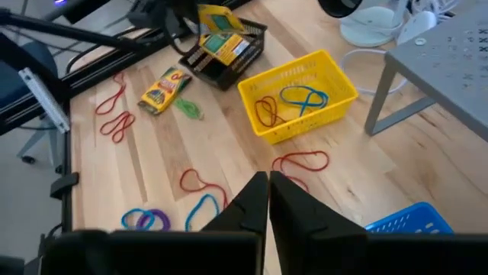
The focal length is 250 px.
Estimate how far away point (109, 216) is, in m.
0.41
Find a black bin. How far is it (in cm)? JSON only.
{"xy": [219, 75], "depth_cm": 50.4}
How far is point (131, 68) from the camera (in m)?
0.62
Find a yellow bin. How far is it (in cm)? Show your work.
Pixel: (313, 71)
Endpoints: (286, 63), (312, 128)
Size in the image = √((312 − 286)² + (128 − 63)²) = 70 px
Real size ≈ 11.6 cm
Depth = focal length × real size ÷ size in the image = 250 × 11.6 ÷ 70 = 41.4 cm
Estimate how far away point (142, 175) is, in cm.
44.0
